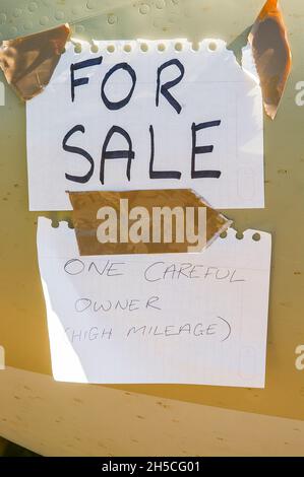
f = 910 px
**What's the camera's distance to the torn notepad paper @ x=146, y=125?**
22.3in

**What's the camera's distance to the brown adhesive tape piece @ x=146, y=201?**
22.5in

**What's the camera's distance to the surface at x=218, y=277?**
22.4in

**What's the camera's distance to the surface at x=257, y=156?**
22.0in

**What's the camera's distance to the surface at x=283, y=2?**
22.1in

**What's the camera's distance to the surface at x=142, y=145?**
22.3in

